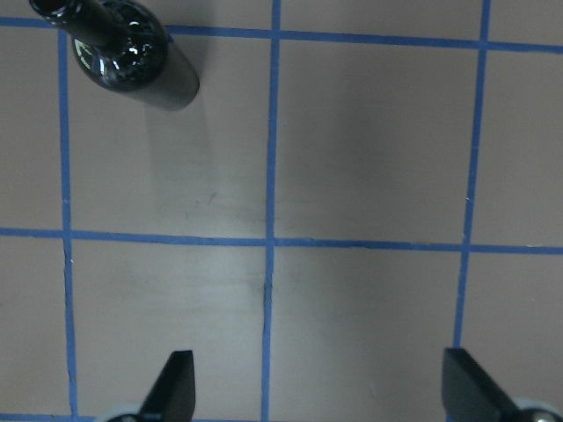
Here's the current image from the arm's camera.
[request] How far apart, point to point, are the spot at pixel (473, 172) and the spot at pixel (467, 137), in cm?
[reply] I'd say 4 cm.
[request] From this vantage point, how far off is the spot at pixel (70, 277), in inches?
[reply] 19 in or so.
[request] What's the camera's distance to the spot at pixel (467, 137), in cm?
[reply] 48 cm or so.
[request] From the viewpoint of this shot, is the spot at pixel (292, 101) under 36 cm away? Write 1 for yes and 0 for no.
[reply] 0
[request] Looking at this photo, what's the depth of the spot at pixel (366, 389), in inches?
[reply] Roughly 20 in.
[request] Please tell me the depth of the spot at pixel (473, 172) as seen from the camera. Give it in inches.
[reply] Somewhere near 19 in.
